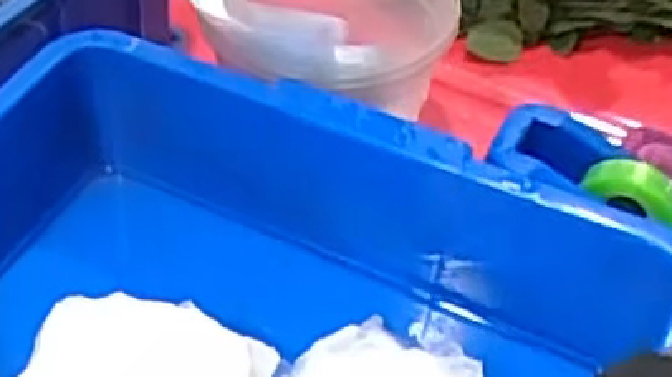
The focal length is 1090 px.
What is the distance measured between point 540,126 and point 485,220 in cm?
7.3

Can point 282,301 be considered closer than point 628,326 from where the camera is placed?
No

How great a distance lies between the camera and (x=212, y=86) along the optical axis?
64.6 centimetres

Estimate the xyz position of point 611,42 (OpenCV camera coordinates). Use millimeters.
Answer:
(220, -118, 919)

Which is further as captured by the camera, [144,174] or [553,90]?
[553,90]

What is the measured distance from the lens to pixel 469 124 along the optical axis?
84.0 centimetres

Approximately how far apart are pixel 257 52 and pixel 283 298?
0.162m

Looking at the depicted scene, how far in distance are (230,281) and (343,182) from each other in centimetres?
12.3

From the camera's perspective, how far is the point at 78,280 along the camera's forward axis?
699 mm

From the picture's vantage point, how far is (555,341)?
652 millimetres

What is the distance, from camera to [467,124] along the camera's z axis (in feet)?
2.755

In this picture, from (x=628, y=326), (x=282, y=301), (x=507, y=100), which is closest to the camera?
(x=628, y=326)

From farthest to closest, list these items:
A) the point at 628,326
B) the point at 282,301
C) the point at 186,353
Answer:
1. the point at 282,301
2. the point at 628,326
3. the point at 186,353

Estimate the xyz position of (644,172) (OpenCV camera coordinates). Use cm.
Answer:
(17.3, -0.8, 64.6)

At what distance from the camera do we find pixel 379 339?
23.50 inches

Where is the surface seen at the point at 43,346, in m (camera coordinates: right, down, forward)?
(-0.155, 0.084, 0.568)

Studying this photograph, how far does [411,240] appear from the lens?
658 mm

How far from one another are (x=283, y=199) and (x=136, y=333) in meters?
0.142

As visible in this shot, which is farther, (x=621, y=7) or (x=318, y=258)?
(x=621, y=7)

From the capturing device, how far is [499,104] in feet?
2.839

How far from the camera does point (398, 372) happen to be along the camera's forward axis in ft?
1.902

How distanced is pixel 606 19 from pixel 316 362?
0.456m

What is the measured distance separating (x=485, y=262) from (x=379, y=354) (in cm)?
10.0
